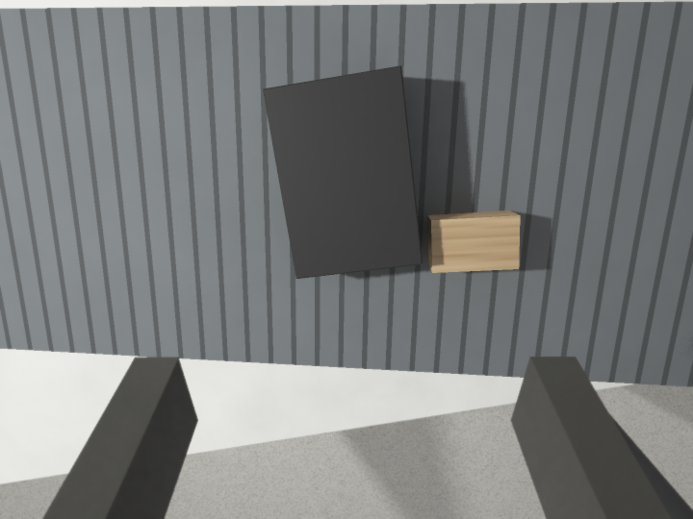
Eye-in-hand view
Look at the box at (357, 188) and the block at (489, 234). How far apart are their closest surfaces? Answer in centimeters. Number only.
0.7
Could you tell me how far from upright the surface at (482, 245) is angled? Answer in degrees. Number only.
90
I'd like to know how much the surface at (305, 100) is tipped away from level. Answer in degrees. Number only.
0
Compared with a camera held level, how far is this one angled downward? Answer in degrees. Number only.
75
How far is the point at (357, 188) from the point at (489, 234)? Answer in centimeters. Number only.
8.4
